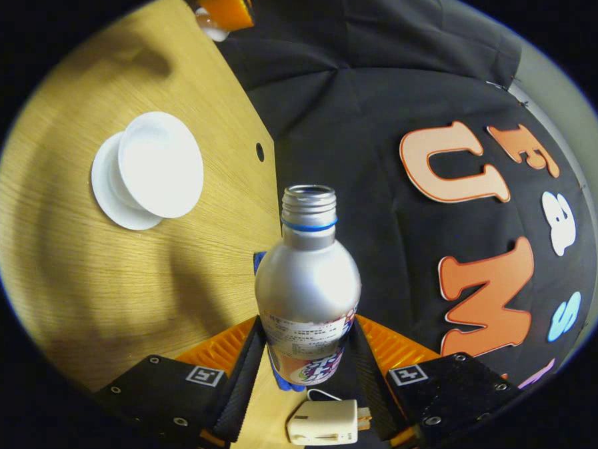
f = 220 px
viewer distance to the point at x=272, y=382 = 0.297 m
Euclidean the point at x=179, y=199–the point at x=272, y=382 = 0.401 m
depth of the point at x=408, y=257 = 0.407 m
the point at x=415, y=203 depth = 0.427 m
